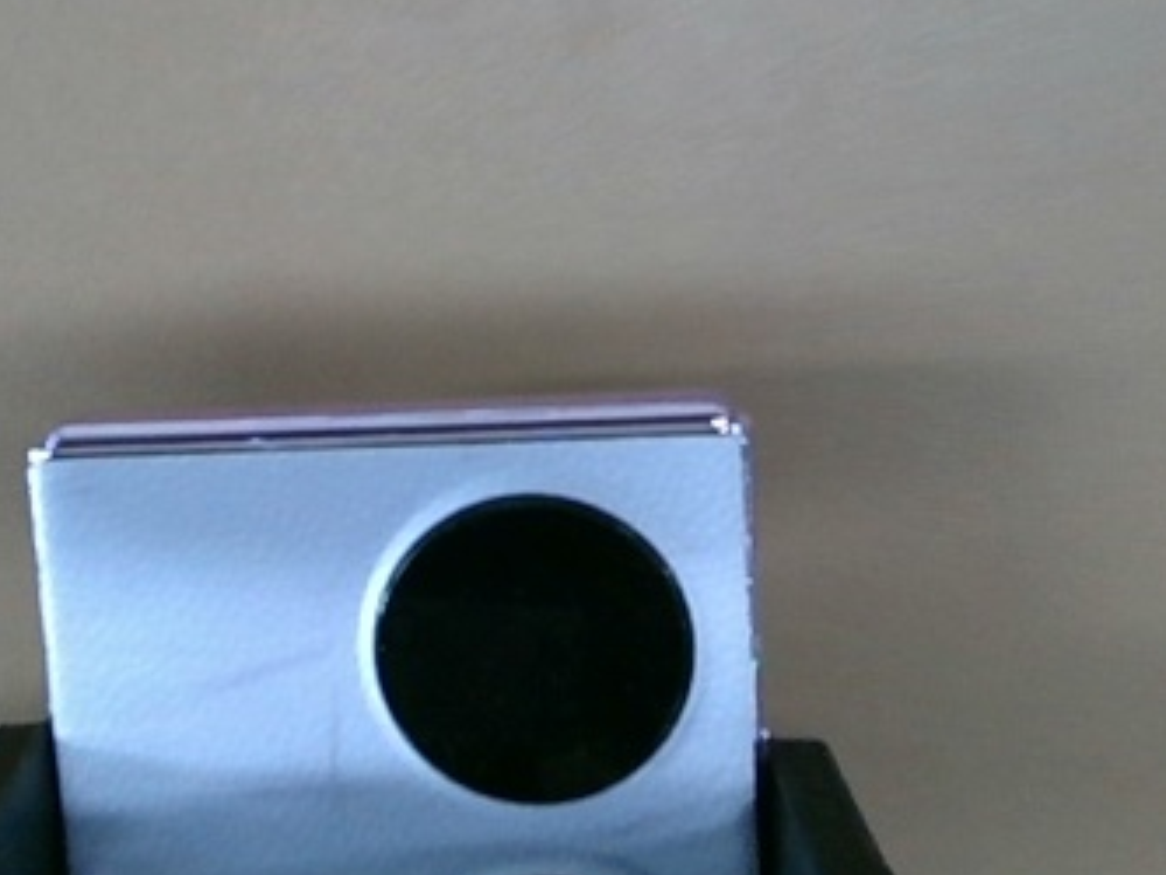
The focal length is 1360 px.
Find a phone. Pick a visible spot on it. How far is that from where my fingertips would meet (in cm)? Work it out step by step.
Where the fingertips would meet: pixel (412, 780), depth ~ 16.4 cm
Phone: pixel (404, 673), depth ~ 13.2 cm
Forward = object depth - fingertip depth = 13.2 - 16.4 = -3.2 cm
Right of the fingertips ~ 0.1 cm
Down from the fingertips ~ -2.3 cm
Total distance = sqrt(forward**2 + right**2 + down**2) = sqrt((-3.2)**2 + 0.1**2 + (-2.3)**2) = 3.9 cm
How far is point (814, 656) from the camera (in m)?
0.19
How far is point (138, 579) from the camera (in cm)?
13.3
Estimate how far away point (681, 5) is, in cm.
18.4
